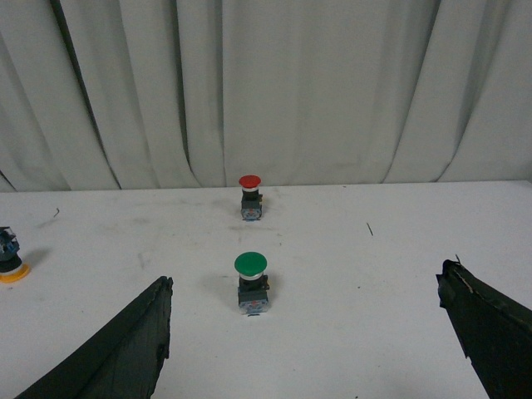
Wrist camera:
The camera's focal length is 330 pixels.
Prompt: Which way, closer to the camera or farther from it, must the red-capped button at (250, 180) be carried to arrive at the green button at (250, 263)?
Response: closer

Prompt: quick one: in the image, would the green button at (250, 263) go down or up to get to the red-capped button at (250, 180)?
Response: up

Prompt: Does the green button at (250, 263) come in narrower than 8 centimetres?
Response: yep

